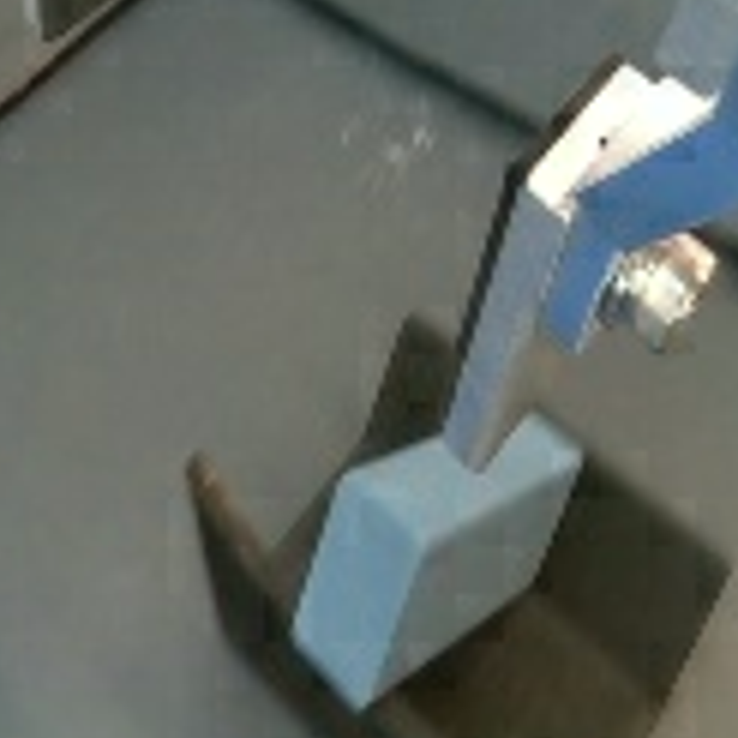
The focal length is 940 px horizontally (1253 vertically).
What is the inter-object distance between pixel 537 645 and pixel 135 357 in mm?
181

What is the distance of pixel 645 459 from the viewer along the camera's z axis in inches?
14.23

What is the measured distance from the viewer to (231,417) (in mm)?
373

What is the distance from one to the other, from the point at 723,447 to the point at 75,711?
0.241 metres

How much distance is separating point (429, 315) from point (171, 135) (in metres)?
0.153

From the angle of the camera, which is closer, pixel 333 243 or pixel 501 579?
pixel 501 579

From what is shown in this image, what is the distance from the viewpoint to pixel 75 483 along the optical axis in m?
0.357

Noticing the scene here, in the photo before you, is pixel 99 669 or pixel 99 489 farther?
pixel 99 489

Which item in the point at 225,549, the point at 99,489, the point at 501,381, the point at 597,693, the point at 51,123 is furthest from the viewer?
the point at 51,123

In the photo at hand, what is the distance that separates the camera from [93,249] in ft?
1.380

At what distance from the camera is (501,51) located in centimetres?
44.7

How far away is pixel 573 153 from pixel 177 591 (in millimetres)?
247

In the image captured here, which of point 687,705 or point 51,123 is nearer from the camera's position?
point 687,705

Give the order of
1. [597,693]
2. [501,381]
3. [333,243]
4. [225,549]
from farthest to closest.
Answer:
[333,243] → [597,693] → [225,549] → [501,381]

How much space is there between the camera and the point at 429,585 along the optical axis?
24.2 centimetres

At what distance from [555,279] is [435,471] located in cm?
14.1

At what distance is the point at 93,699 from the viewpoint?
314 millimetres

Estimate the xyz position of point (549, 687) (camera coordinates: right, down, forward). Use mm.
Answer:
(55, 75, 310)

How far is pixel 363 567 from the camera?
239 mm

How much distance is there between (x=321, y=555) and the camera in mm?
247

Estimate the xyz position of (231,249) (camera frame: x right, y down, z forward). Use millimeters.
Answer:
(-62, -40, 418)

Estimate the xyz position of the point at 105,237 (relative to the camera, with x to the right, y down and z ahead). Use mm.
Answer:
(-122, -46, 424)

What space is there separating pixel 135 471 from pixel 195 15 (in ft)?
0.751
